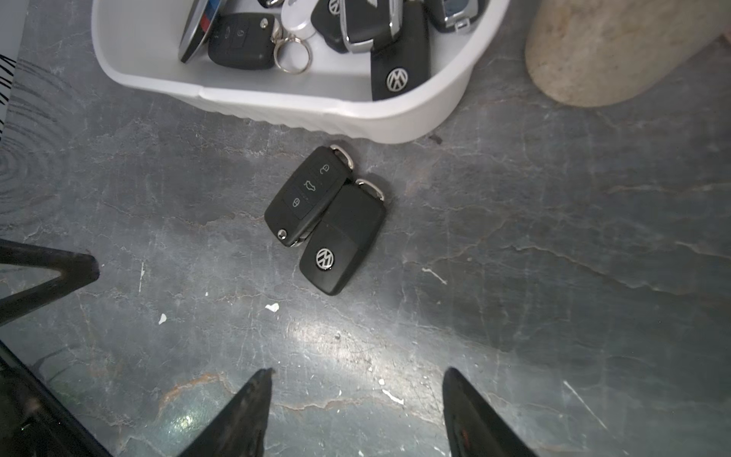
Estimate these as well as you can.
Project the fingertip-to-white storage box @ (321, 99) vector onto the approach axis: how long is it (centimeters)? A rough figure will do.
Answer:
5 centimetres.
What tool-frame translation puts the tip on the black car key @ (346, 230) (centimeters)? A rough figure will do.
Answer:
1 centimetre to the left, 2 centimetres up, 7 centimetres forward.
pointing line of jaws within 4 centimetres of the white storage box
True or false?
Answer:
False.
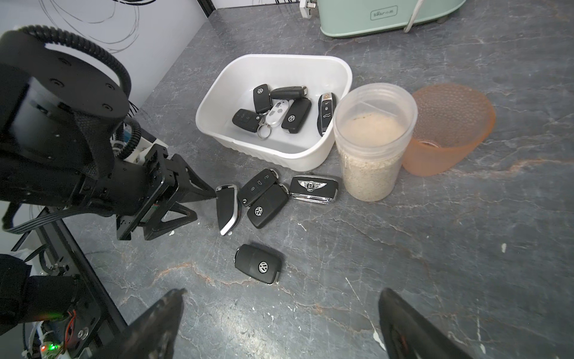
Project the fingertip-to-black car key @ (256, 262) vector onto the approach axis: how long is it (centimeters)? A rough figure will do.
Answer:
13 centimetres.
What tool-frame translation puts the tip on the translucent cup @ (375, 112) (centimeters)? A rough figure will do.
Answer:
8 centimetres to the right, 6 centimetres up, 11 centimetres forward.
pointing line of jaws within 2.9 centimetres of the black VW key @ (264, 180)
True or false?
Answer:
False.
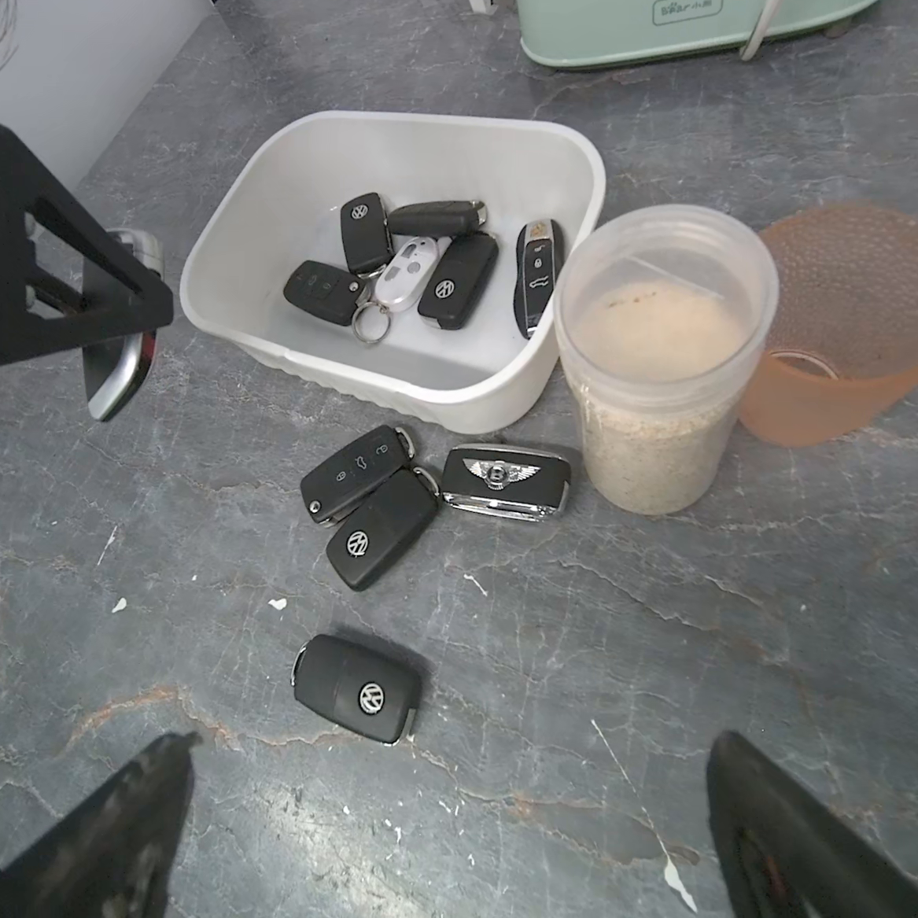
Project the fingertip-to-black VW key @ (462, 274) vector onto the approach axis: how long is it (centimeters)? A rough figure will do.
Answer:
28 centimetres.
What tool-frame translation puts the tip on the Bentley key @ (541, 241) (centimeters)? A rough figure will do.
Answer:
5 centimetres to the right, 5 centimetres up, 27 centimetres forward.
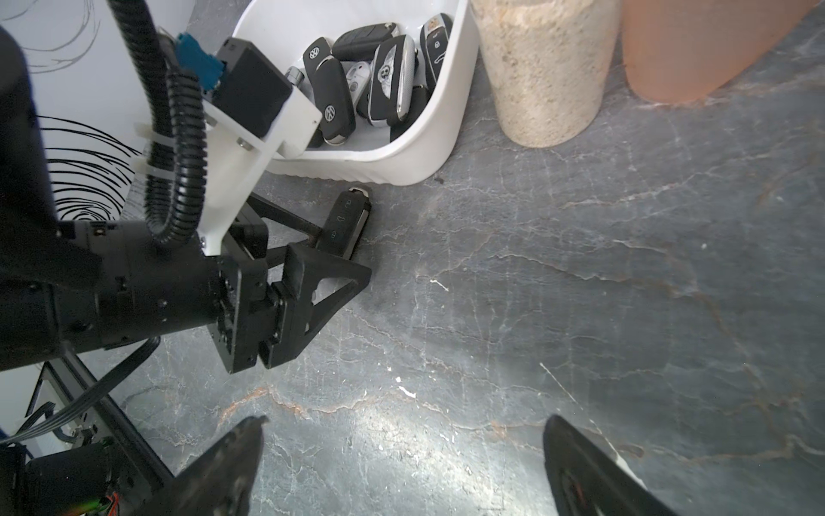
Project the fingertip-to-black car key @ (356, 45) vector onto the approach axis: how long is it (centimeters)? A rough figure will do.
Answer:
25 centimetres.
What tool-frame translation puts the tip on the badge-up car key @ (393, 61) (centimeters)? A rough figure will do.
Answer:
1 centimetre to the left, 11 centimetres up, 20 centimetres forward.
